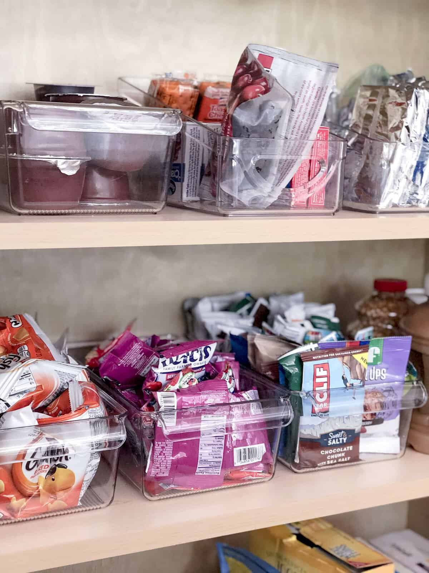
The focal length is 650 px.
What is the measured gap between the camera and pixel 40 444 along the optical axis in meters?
0.79

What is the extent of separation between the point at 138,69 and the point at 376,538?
112 centimetres

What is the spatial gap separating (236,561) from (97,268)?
0.60 m

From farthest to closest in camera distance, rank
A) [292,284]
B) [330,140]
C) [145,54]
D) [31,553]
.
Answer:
[292,284], [145,54], [330,140], [31,553]

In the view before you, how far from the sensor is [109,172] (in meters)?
0.83

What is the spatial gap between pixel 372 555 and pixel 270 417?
417mm

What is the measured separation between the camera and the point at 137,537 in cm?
83

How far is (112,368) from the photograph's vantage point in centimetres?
99

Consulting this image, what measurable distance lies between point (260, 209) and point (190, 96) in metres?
0.26

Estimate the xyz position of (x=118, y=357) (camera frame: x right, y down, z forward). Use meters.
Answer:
(-0.15, 0.11, 0.99)

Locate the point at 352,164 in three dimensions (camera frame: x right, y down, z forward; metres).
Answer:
(0.22, -0.19, 1.03)

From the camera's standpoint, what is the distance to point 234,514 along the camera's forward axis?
0.88m

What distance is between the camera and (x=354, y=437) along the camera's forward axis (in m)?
1.01

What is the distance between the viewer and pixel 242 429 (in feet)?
3.00

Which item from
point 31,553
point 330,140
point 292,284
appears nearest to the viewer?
point 31,553

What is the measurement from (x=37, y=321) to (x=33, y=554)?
0.46 m

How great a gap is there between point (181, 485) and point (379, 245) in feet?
2.42

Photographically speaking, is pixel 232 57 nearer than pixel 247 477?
No

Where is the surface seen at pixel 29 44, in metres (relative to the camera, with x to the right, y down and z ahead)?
(-0.30, -0.39, 1.06)

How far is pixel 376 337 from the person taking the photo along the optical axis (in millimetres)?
1209

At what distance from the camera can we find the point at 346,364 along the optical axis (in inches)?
38.7

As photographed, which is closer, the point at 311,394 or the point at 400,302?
the point at 311,394
